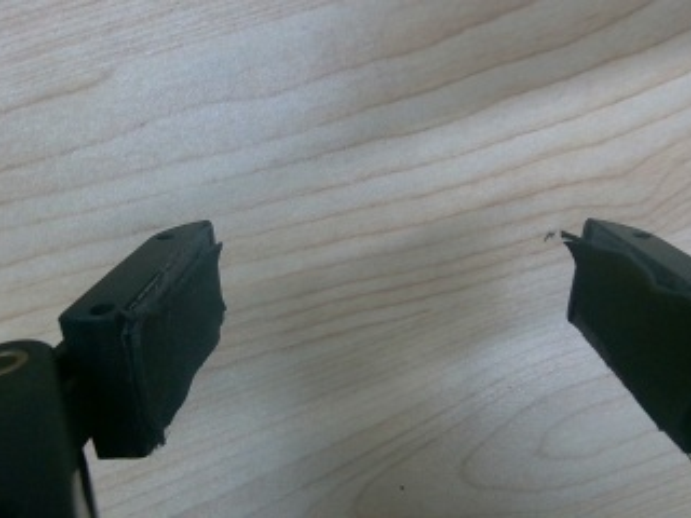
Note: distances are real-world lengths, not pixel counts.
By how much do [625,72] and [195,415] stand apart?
0.482 feet

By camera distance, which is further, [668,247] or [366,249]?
[366,249]

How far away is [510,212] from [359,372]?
2.28 inches

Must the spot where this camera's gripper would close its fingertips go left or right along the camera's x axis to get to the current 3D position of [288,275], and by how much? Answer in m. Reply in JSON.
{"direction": "left", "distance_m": 0.024}

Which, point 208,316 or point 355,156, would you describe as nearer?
point 208,316

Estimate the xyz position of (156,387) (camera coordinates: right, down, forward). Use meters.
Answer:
(-0.029, 0.020, 0.074)

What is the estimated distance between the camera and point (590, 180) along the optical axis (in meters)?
0.122

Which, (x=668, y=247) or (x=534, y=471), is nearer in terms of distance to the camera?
(x=668, y=247)

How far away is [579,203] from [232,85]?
0.098 metres

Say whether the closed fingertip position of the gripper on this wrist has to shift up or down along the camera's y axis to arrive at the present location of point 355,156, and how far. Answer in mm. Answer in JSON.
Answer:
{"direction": "up", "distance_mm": 23}

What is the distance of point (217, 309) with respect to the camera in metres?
0.100

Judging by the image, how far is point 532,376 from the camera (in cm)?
12.1

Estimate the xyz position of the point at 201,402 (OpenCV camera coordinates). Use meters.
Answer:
(-0.037, 0.037, 0.123)

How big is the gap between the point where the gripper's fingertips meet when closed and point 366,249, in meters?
0.017

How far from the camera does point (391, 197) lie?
0.124 m

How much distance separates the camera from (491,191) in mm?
123

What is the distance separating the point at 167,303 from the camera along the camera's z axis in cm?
7.8

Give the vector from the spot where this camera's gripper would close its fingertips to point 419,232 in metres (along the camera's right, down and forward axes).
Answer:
(0.010, -0.003, 0.016)

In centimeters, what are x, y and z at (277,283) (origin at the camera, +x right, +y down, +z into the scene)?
(-1.8, 0.7, 12.4)

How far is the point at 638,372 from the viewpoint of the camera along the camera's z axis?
0.079 metres

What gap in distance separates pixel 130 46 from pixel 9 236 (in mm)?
59

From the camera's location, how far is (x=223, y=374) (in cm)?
12.3

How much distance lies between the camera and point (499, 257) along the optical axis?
0.122 metres

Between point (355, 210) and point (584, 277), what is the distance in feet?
0.189

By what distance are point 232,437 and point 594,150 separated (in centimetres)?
12.3
